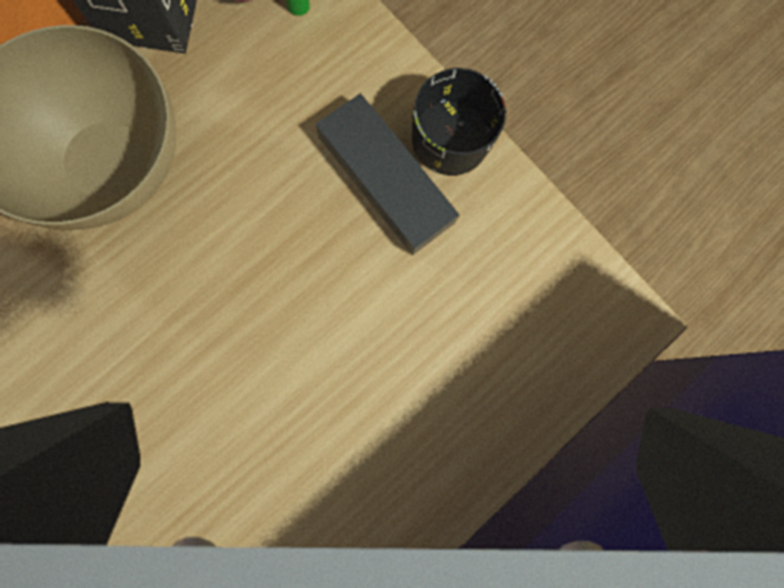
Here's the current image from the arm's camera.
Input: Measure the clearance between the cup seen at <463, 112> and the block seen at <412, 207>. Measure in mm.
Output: 9
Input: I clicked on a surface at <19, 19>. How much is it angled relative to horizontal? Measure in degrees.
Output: 90
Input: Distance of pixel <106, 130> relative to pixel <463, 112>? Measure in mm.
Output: 283
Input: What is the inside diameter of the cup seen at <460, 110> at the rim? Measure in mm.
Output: 65
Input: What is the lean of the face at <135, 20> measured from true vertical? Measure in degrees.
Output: 0
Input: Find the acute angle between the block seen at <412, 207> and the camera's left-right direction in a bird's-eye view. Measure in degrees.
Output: 52
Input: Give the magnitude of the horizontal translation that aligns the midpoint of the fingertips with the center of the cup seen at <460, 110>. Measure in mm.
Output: 216
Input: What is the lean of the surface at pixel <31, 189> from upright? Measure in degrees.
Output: 43
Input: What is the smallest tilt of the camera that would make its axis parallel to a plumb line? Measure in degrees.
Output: 10
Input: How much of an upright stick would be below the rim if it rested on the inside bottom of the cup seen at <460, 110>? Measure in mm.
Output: 45
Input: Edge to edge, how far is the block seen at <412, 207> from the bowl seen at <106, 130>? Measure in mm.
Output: 100
